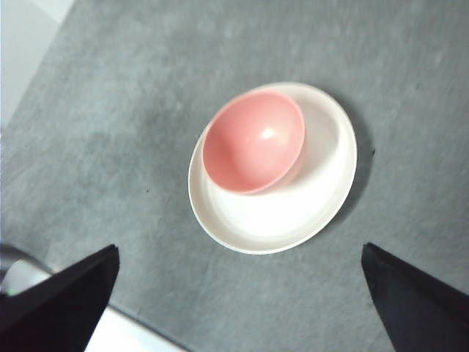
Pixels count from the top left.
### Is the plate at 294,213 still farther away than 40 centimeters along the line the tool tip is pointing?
no

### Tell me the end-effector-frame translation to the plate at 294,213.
right: 5.6 centimeters, then down: 9.2 centimeters, then forward: 20.7 centimeters

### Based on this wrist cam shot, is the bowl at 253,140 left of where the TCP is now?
no

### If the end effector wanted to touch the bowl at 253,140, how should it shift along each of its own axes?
right: 1.5 centimeters, then down: 3.6 centimeters, then forward: 29.2 centimeters

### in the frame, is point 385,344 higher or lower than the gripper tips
lower

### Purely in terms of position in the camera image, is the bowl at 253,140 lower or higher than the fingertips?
higher

